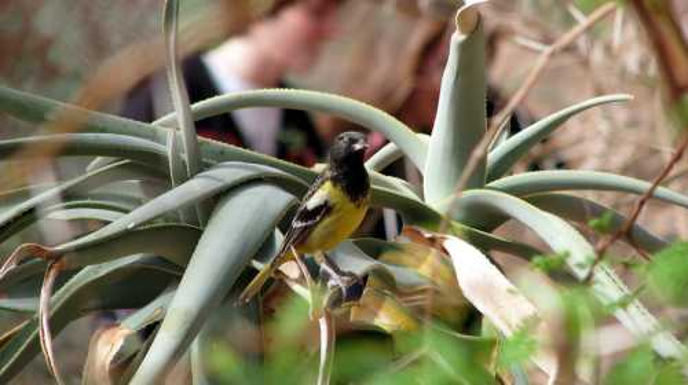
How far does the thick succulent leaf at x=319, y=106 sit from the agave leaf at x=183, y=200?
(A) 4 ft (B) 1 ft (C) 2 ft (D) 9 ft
B
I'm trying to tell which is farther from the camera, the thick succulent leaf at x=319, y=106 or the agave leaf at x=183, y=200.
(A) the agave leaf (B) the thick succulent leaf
B
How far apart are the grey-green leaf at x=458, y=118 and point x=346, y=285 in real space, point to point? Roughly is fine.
1 ft
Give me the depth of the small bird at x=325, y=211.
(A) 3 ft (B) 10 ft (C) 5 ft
C
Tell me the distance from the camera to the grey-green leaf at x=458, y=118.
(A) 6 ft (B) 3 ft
A
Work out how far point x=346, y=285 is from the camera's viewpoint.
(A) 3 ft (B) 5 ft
B
